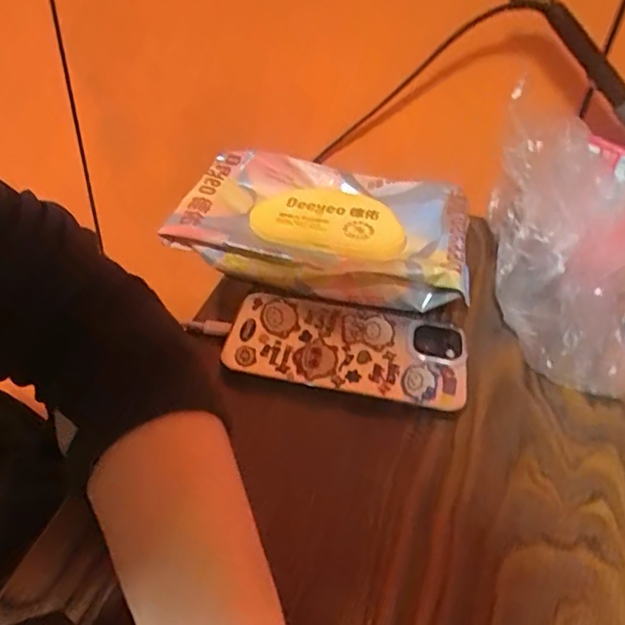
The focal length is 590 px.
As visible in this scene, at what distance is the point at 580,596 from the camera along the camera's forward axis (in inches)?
10.85

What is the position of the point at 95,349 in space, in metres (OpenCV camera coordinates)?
(-0.105, 0.018, 0.288)

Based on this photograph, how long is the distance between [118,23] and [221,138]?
121 millimetres

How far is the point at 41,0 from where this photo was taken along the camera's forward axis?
51.9 centimetres

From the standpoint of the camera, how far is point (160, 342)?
313 mm

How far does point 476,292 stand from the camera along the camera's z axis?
18.57 inches

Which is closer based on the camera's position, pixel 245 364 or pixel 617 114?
pixel 245 364

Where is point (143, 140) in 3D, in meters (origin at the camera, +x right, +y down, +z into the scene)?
(-0.159, -0.161, 0.558)

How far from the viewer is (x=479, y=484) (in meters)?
0.32

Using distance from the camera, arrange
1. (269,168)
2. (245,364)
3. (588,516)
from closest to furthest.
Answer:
(588,516)
(245,364)
(269,168)

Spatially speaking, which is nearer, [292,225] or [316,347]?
[316,347]

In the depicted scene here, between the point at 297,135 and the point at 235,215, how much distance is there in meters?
0.11

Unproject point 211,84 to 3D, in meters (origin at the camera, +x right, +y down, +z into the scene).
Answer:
(-0.078, -0.176, 0.459)

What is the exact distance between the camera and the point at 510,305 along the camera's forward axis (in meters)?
0.41

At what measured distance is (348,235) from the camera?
16.88 inches

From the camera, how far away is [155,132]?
543 mm

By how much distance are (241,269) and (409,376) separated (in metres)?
0.14

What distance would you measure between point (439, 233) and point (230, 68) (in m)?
0.19

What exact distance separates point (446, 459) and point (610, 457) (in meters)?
0.09

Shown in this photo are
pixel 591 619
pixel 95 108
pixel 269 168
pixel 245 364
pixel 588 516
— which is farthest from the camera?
pixel 95 108

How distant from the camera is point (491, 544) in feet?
0.95

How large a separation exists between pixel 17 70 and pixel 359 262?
16.84 inches

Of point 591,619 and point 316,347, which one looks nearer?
point 591,619
